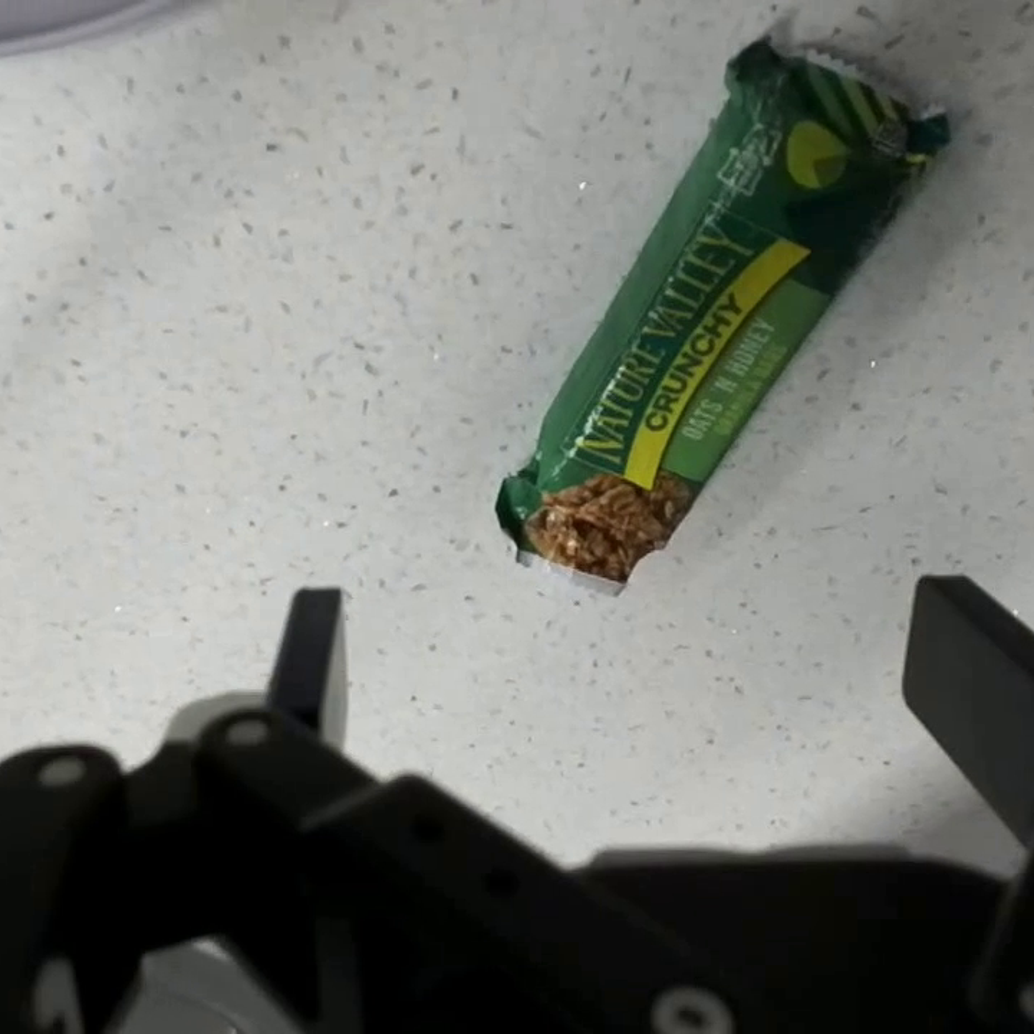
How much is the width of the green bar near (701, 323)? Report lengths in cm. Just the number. 4.1
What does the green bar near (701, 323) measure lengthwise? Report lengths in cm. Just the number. 13.5
